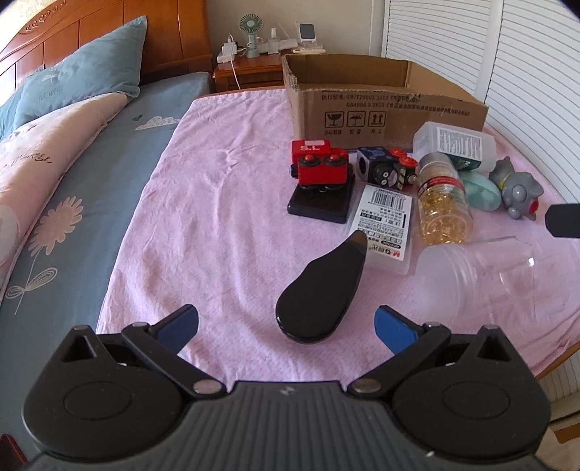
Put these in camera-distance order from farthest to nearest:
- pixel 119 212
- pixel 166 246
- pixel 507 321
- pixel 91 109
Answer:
pixel 91 109, pixel 119 212, pixel 166 246, pixel 507 321

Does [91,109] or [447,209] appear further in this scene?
[91,109]

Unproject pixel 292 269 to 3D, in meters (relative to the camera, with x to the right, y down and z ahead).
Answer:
(0.004, 0.019, 0.195)

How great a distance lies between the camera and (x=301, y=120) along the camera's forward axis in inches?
10.09

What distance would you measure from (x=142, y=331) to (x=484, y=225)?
0.283 metres

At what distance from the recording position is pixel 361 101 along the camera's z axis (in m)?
0.242

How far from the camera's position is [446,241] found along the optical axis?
19.0cm

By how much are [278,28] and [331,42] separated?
0.901ft

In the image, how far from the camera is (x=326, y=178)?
22.4cm

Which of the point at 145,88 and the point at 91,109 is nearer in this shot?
the point at 91,109

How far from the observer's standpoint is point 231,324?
0.543ft

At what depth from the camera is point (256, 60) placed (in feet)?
2.906

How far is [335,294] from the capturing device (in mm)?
160

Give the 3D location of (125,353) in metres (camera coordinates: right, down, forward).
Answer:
(-0.058, 0.040, 0.079)

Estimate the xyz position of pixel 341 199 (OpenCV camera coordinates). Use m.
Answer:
(0.047, -0.037, 0.228)

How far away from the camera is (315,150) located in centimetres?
22.7

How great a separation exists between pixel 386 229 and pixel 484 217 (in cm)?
12.5

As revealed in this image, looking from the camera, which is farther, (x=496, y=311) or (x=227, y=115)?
(x=227, y=115)

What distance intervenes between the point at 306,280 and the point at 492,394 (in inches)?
5.12

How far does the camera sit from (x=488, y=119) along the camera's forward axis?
532 millimetres

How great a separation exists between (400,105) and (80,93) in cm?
103.2

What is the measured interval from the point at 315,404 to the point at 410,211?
20.0 centimetres

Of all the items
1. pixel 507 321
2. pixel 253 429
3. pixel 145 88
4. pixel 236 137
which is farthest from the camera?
pixel 145 88
